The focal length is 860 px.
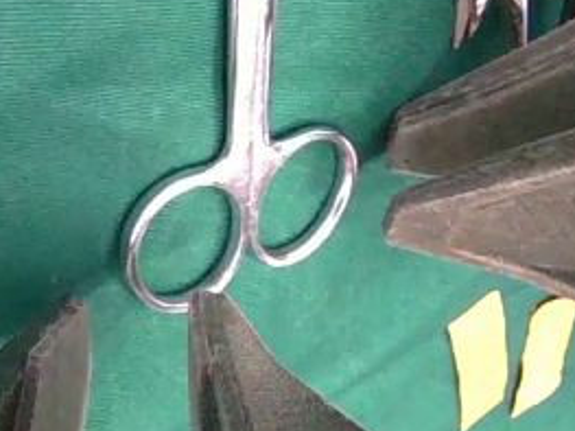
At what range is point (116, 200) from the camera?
0.474 feet

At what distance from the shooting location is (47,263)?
141 mm

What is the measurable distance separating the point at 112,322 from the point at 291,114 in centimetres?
5.2

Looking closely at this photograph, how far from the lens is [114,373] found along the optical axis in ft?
0.546

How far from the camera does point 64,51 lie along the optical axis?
0.122 meters

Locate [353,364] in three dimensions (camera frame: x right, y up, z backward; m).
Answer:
(0.016, -0.038, -0.225)

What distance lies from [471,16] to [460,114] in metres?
0.025

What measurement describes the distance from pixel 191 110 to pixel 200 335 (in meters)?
0.043

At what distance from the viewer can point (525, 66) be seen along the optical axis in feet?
0.552

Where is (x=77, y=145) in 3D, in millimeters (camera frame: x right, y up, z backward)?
(-33, 11, -133)

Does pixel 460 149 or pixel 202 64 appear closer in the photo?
pixel 202 64

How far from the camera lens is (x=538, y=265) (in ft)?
0.568

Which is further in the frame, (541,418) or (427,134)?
(541,418)

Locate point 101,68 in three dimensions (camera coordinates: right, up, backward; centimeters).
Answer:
(-2.8, 2.2, -12.8)

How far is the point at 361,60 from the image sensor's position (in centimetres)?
16.8

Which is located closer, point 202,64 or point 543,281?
point 202,64

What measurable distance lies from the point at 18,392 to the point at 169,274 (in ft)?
0.228

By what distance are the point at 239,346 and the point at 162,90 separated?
0.156 ft

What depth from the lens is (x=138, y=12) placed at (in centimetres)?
12.8

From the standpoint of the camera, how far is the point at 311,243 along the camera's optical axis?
0.183 meters

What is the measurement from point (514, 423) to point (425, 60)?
18.2 centimetres

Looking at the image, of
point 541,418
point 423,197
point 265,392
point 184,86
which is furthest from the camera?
point 541,418

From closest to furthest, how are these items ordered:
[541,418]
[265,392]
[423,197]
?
[265,392], [423,197], [541,418]
